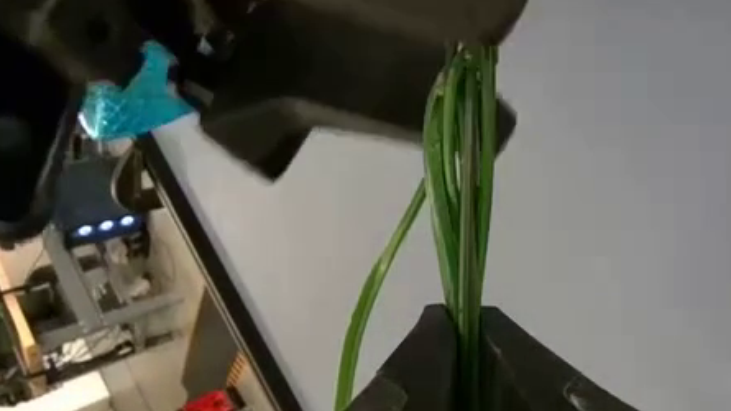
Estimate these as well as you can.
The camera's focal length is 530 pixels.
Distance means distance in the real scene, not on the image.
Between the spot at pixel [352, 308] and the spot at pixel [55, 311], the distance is 139.0 inches.
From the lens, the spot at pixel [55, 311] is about 132.0 inches away.
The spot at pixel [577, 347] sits 10.0 inches from the camera.
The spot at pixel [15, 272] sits 132.8 inches from the camera.
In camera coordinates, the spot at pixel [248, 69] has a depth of 5.7 inches.
